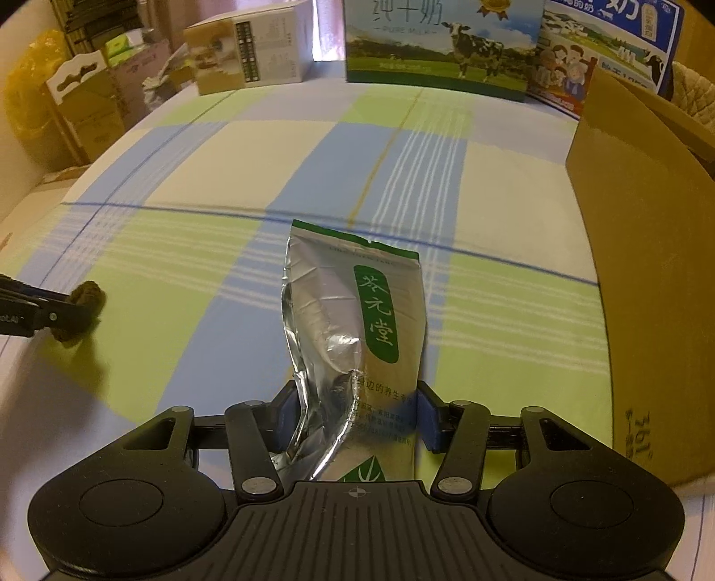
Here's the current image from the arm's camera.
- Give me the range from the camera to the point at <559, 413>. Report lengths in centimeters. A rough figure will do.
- About 16 cm
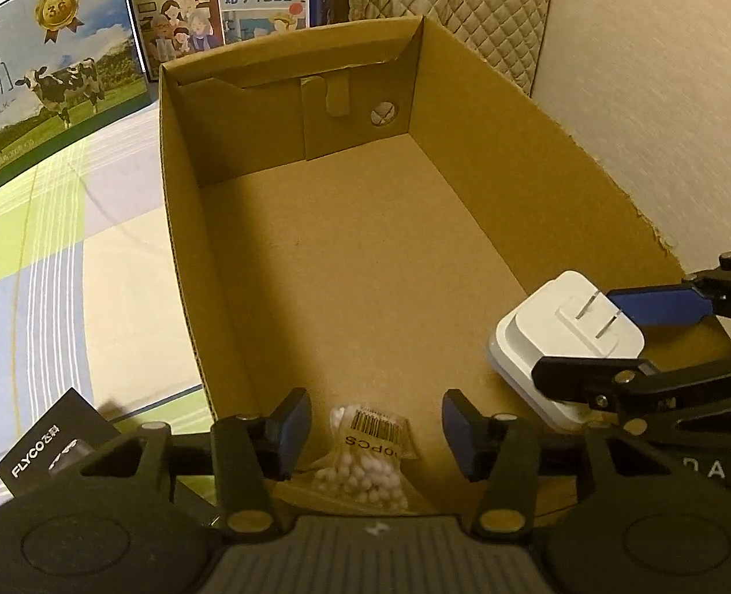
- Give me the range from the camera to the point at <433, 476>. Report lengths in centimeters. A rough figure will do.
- About 25 cm
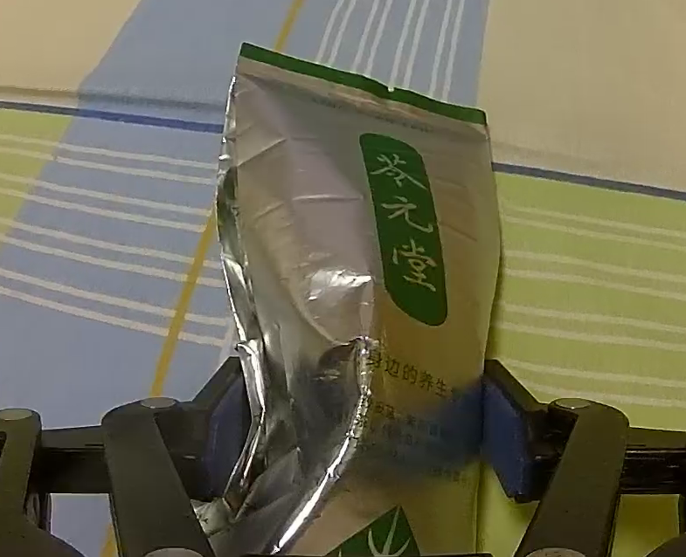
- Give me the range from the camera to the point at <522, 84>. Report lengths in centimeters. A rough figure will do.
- About 22 cm
